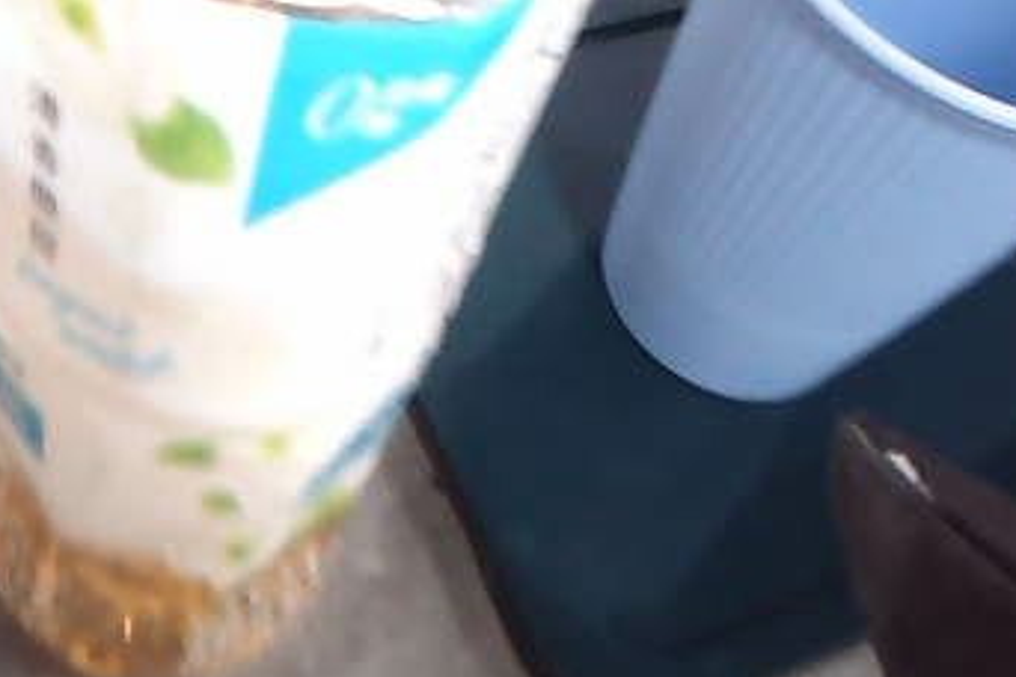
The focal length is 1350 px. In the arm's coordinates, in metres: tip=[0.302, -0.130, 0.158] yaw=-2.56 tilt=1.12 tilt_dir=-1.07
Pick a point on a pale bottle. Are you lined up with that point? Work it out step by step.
Pale bottle: pixel (256, 173)
Going straight down, the gripper lands: below the image
Gap right in the image: about -0.014 m
Gap up in the image: about 0.017 m
Image right, in the arm's axes = (cos(yaw), sin(yaw)) = (cos(-2.56), sin(-2.56)) = (-0.836, -0.549)
Image up, in the arm's axes = (-sin(yaw), cos(yaw)) = (0.549, -0.836)
Move = gap right * image right + gap up * image up = -0.014 * (-0.836, -0.549) + 0.017 * (0.549, -0.836) = (0.021, -0.007) m
New position = tip + move = (0.302, -0.130) + (0.021, -0.007) = (0.323, -0.137) m
Length of the move = sqrt(0.021^2 + (-0.007)^2) = 0.022 m
Lined up (within 0.02 m)? 0.022 >= 0.02, so no
